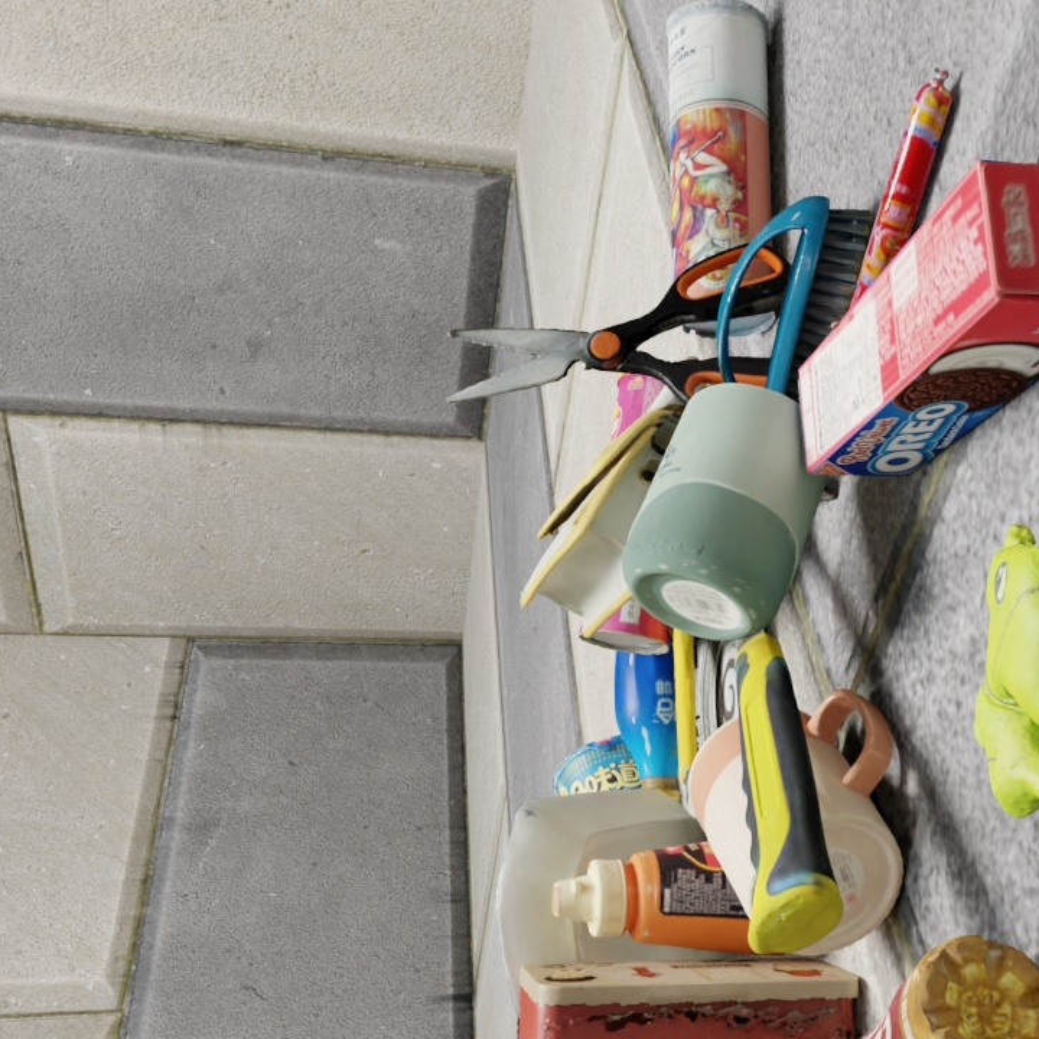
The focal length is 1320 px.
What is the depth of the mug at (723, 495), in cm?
66.9
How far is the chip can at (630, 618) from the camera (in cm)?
100.2
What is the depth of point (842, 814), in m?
0.62
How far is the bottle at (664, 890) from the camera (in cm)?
72.8
